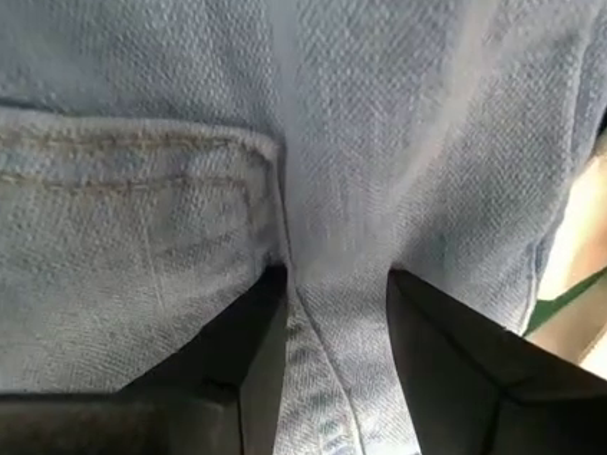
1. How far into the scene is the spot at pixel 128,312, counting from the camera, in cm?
9.9 cm
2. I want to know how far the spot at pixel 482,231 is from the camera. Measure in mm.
110 mm
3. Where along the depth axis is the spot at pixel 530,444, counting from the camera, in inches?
2.2 in
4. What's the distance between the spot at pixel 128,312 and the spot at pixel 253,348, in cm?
4.3 cm
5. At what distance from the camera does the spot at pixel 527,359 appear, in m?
0.067 m
